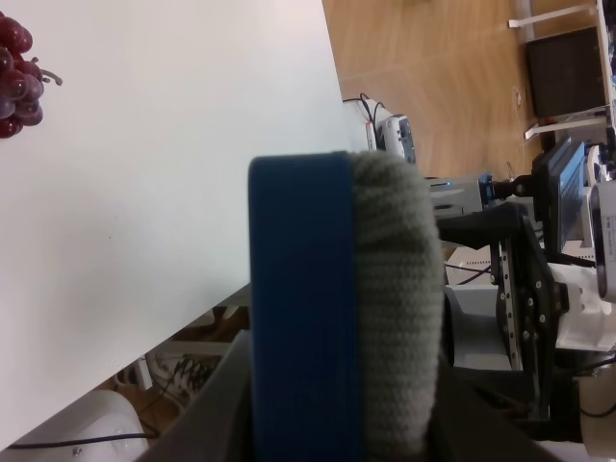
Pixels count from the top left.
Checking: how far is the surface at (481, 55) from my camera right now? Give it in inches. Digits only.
178.6
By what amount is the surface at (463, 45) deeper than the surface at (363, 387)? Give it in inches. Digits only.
158.9
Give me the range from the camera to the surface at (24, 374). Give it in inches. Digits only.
16.8
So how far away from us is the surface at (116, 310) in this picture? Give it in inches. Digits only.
19.8
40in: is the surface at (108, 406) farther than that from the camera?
no
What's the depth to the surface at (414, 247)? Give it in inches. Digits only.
3.1
